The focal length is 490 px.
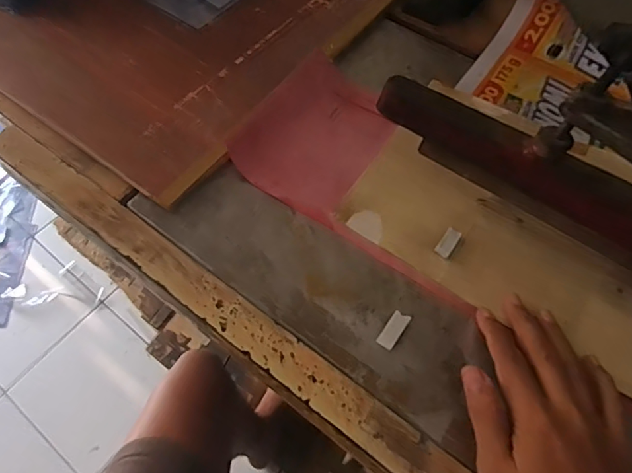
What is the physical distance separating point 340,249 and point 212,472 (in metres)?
0.385

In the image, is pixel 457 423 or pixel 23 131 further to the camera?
pixel 23 131

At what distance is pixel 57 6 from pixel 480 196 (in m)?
0.510

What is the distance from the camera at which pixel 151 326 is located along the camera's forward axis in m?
1.268

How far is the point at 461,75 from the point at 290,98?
8.26 inches

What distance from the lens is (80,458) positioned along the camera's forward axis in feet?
3.605

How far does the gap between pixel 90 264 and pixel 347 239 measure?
1101 millimetres

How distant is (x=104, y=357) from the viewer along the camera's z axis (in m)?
1.221

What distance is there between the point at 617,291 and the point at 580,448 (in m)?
0.167

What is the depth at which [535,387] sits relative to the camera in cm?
36.2

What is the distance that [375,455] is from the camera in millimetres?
360

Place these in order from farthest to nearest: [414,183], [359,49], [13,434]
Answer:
[13,434], [359,49], [414,183]

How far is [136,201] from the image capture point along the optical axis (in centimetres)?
41.7

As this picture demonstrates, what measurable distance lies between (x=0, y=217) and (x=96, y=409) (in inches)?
24.95

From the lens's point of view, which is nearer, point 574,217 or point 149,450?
point 574,217

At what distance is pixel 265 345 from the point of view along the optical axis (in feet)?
1.250

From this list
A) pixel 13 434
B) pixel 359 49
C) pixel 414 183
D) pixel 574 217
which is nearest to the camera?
pixel 574 217

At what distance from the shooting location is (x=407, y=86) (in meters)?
0.414

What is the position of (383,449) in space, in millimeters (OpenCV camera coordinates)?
(42, 143, 361)

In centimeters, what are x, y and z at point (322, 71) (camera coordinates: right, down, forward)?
(0.5, -17.9, 52.1)

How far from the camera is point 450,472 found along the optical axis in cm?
36.1

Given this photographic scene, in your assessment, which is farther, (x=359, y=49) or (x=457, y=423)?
(x=359, y=49)

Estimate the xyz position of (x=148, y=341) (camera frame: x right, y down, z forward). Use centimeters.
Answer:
(-44.0, 27.0, 125.8)
